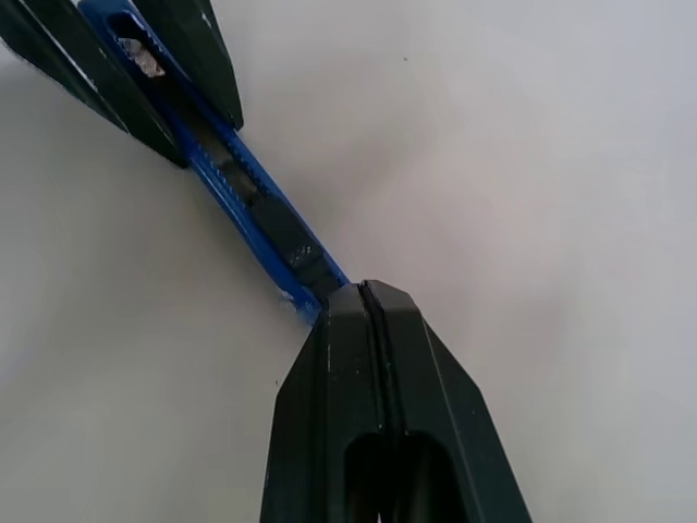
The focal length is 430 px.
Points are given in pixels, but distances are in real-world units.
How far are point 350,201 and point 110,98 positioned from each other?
65 mm

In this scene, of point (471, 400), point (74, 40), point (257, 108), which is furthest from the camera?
point (257, 108)

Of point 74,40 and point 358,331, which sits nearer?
point 358,331

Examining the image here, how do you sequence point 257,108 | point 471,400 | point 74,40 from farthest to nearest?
point 257,108
point 74,40
point 471,400

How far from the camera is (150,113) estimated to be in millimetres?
108

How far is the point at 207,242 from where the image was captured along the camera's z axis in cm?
11.0

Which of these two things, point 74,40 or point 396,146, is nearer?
point 74,40

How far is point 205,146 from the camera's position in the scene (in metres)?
0.12

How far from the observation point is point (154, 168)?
0.375 feet

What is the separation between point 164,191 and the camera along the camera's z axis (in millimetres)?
113

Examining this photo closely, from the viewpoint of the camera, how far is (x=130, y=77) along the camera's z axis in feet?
0.33

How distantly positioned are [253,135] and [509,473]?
0.10 meters

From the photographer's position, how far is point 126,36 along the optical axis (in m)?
0.12

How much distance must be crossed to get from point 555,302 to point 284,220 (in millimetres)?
79

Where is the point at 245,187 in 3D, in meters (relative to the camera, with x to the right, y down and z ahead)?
(-0.026, -0.019, 0.114)

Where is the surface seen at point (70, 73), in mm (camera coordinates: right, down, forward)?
(-62, -42, 97)

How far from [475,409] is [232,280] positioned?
6.8 cm

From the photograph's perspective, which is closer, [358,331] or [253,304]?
[358,331]

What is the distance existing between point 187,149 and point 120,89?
0.02 m

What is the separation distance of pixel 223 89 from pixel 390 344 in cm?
8.6

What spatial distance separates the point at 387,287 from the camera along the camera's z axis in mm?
88

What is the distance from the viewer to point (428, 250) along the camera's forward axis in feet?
0.40

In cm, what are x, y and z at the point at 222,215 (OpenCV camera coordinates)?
(-3.1, -1.2, 11.3)
